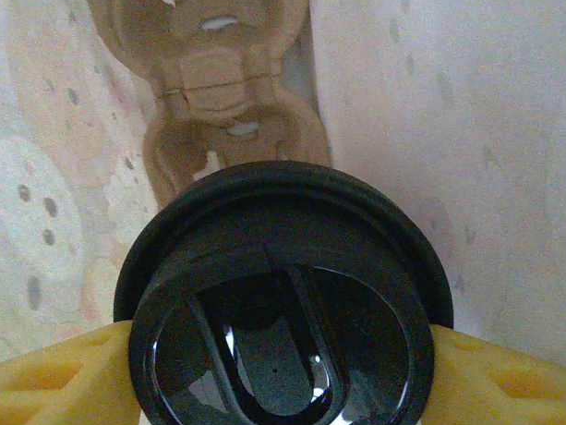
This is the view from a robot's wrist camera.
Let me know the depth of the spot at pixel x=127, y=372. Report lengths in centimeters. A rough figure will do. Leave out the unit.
8

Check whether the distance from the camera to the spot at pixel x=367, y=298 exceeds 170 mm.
No.

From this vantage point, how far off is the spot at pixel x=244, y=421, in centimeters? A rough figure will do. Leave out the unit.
8

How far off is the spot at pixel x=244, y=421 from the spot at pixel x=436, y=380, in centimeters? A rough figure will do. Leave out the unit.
4

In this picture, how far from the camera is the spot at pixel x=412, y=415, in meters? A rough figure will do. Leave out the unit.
0.08

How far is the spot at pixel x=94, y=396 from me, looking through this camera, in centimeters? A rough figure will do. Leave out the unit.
6

